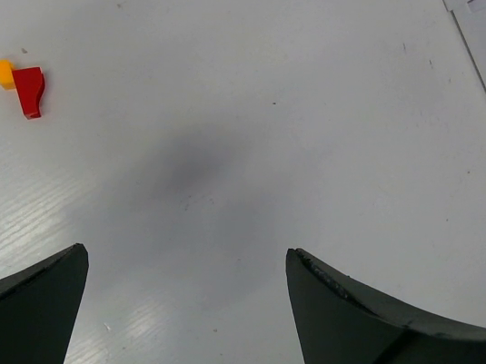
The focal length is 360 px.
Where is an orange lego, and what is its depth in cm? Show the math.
Location: (3, 73)
Opposite edges: (3, 59), (6, 89)
Apparent size = sqrt((6 - 3)**2 + (89 - 59)**2) = 30 px
Real size ~ 2.0 cm
Distance from the camera = focal length * real size / apparent size = 360 * 2.0 / 30 = 24.0 cm
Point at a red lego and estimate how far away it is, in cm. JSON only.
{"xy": [29, 89], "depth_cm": 25.2}
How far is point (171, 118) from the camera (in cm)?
29.2
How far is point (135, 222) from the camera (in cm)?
28.7
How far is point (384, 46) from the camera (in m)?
0.343
